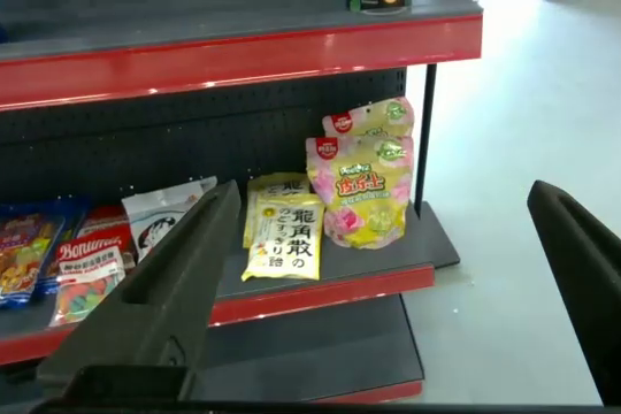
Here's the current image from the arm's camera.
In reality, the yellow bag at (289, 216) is 12 centimeters wide.
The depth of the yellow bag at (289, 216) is 72 centimeters.
